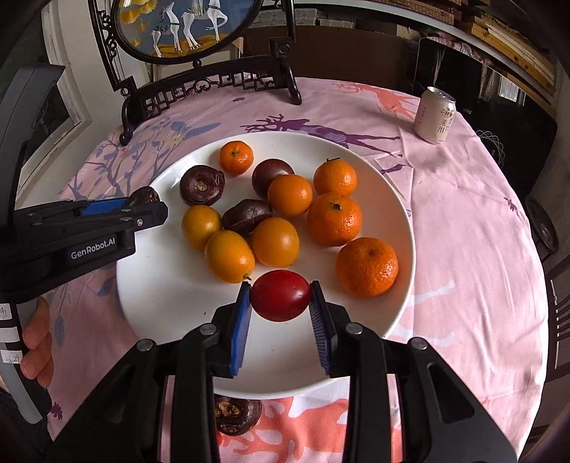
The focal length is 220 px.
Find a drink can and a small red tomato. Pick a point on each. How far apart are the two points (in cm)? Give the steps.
Drink can: pixel (436, 110), depth ≈ 23.8 cm
Small red tomato: pixel (280, 295), depth ≈ 10.8 cm
Offset in the image plane ≈ 32.8 cm
Depth offset = 23.8 - 10.8 = 13.0 cm
Straight-line distance = √(offset in the image plane² + depth offset²) = √(32.8² + 13.0²) = 35.3 cm
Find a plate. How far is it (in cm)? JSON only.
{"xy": [169, 293], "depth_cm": 16.4}
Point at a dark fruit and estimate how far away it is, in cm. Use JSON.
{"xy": [202, 183], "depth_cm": 18.4}
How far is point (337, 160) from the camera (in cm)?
18.9
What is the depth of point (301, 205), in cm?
17.0
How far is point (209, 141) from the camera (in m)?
0.295
